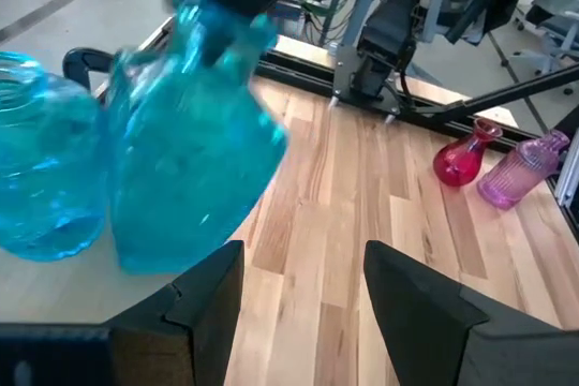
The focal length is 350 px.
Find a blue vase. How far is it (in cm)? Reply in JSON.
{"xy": [19, 166], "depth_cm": 13.3}
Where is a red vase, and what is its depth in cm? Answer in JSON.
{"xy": [458, 160], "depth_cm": 53.3}
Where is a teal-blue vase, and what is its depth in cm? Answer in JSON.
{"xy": [201, 140], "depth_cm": 12.4}
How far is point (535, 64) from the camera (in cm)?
337.2
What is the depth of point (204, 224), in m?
0.146
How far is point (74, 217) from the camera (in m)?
0.157
